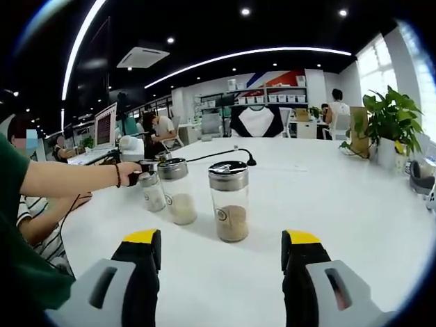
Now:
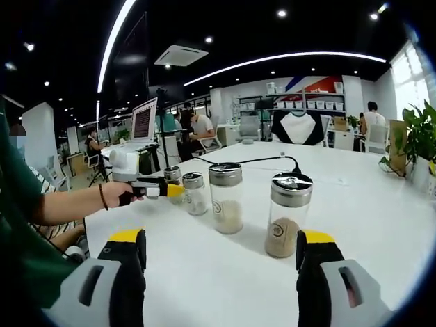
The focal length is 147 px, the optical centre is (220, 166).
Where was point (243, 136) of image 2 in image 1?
[204, 134]
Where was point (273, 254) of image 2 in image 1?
[225, 238]
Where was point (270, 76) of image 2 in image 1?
[231, 73]
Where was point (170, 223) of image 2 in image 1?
[133, 221]
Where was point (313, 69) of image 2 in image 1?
[275, 64]
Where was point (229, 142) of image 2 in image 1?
[191, 141]
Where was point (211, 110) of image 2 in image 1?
[173, 111]
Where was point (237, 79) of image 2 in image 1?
[198, 78]
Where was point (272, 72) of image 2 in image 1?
[234, 69]
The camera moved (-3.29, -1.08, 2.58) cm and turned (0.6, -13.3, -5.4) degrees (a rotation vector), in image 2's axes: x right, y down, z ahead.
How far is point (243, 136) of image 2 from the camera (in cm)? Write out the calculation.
Same point in image 1: (204, 134)
Lens distortion: small
Corrected for the turn = (204, 134) rotated by (-0.6, 13.3, 5.4) degrees = (241, 136)
Shift in x = 241 − 243 = -2 px, too small to triangulate
Depth by eye ≈ 334.7 cm
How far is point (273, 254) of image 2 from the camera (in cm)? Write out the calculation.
Same point in image 1: (225, 238)
Lens distortion: too large to triangulate
Depth by eye ≈ 18.0 cm
